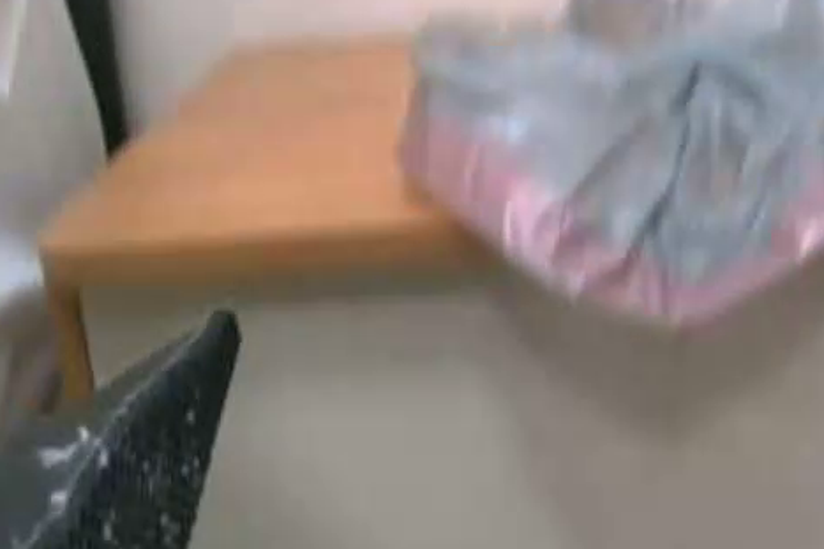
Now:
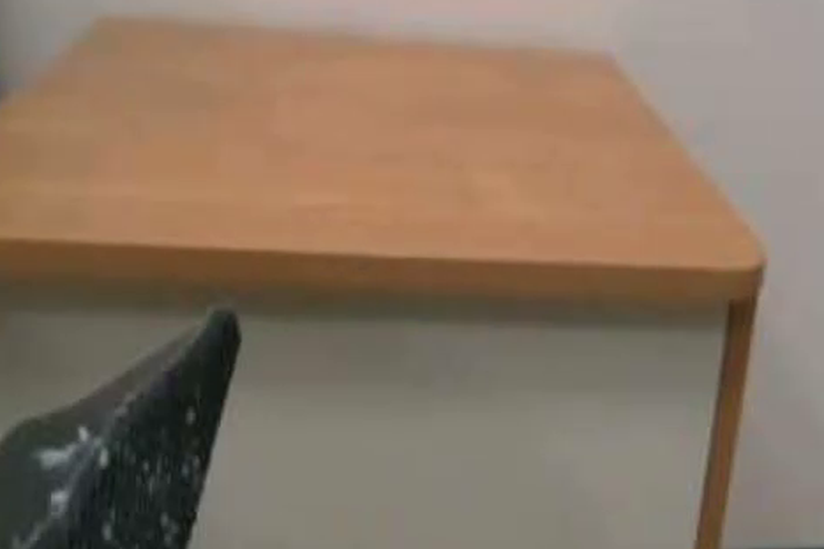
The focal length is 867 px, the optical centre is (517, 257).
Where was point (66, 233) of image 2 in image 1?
[205, 236]
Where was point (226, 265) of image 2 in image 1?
[359, 251]
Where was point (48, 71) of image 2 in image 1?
[186, 97]
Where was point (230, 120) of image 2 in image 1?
[357, 117]
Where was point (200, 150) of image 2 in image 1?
[329, 148]
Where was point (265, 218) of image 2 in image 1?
[395, 201]
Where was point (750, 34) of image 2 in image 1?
out of view
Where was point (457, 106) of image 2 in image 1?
hidden
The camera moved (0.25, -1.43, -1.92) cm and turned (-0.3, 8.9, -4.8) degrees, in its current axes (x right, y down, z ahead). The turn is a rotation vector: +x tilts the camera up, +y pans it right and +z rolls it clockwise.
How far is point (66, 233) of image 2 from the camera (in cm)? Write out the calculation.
Match in image 1: (205, 236)
Lens distortion: small
Without the rotation = (205, 236) rotated by (0.3, -8.9, 4.8) degrees = (46, 196)
Disparity in y = 196 - 233 = -37 px
Pixels from centre = 196 - 257 = -61 px
Depth = (focal length * move down - pixels from centre * move ahead) / disparity = (867 * (-1.43) - (-61) * (-1.92)) / (-37) = (-1239.81 - 117.12) / (-37) = -1356.93 / (-37) = 36.7 cm
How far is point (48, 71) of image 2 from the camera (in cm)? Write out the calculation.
Match in image 1: (186, 97)
Lens distortion: small, but non-square pixels can throw off triangulation
Depth by eye ≈ 53.4 cm
